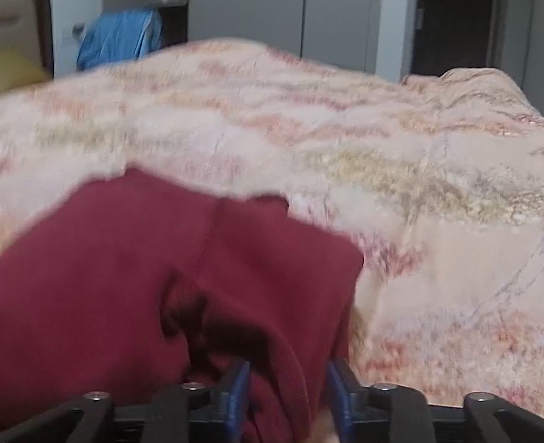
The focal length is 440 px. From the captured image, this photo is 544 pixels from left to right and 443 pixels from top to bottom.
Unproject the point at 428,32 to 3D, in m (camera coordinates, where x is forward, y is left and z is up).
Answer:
(3.721, -1.441, 1.808)

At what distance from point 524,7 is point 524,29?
8.49 inches

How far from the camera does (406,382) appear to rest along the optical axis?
231mm

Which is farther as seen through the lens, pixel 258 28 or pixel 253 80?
pixel 258 28

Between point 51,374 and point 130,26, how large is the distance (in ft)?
9.224

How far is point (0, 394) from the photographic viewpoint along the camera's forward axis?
0.600ft

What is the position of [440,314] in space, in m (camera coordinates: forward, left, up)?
(0.292, -0.119, -0.064)

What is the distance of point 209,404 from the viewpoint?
89 mm

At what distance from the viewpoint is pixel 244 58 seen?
1573 mm

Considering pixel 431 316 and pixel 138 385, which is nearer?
pixel 138 385

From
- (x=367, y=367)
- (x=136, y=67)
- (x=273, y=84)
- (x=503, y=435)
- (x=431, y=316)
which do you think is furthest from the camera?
(x=136, y=67)

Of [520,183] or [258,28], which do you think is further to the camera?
[258,28]

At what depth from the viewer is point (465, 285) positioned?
0.323 m

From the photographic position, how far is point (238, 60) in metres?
1.555

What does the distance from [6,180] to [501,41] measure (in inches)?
165.05

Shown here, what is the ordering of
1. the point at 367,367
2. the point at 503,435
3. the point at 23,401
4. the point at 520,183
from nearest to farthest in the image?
the point at 503,435
the point at 23,401
the point at 367,367
the point at 520,183

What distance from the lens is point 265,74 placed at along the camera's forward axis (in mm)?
1410

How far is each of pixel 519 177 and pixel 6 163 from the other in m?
0.735

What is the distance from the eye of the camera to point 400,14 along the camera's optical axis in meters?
2.536

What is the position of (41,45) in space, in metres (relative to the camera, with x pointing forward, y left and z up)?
(1.952, 1.194, 0.937)

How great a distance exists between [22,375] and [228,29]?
9.918 feet

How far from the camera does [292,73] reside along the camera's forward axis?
4.751 feet

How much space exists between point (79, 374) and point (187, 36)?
3162mm
